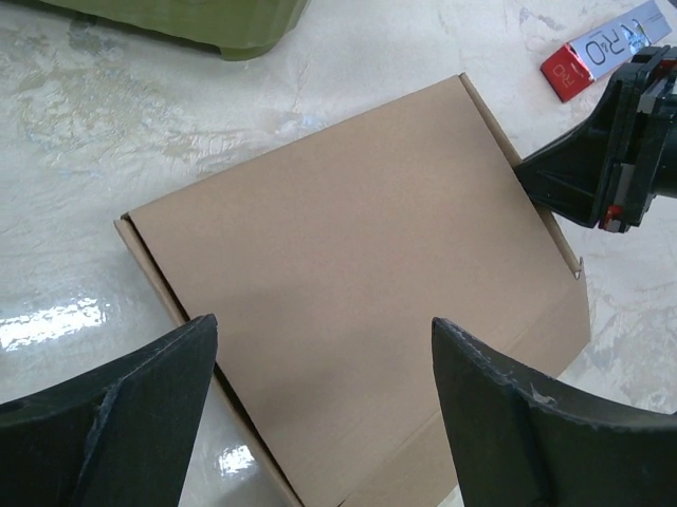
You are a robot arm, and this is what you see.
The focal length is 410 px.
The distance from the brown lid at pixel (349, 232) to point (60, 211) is 17.6 cm.
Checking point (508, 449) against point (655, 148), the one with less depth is point (508, 449).
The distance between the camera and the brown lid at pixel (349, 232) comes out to 24.3 cm.
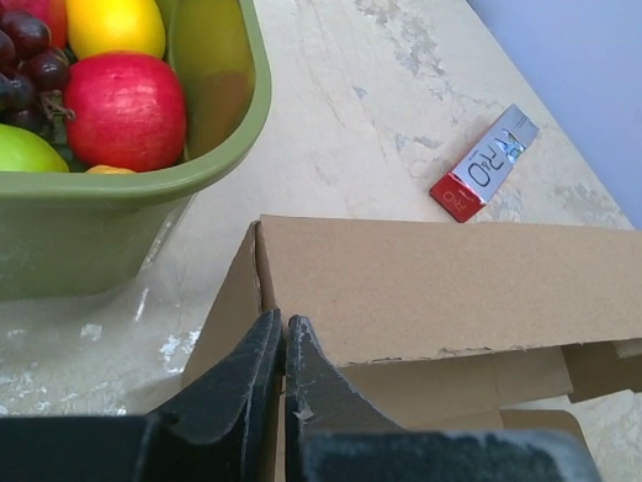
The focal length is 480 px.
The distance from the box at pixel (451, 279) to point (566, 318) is 5.4 cm.
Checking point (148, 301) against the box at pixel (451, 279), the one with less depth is the box at pixel (451, 279).
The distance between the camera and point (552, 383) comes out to 38.3 cm.
